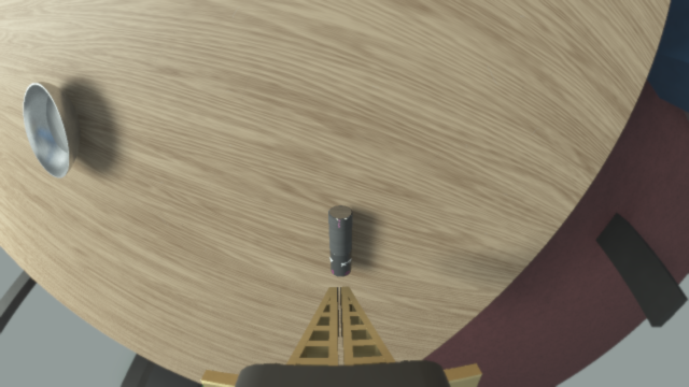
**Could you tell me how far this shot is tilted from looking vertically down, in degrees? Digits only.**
32

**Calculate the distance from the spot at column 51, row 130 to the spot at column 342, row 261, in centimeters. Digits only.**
28.3

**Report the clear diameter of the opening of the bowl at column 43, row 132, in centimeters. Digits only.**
8.1

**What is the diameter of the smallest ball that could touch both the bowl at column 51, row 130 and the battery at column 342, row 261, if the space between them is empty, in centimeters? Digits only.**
19.9

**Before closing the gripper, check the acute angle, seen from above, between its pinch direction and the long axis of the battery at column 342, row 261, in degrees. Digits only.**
90

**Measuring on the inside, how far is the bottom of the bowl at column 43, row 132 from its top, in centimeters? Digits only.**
2.1

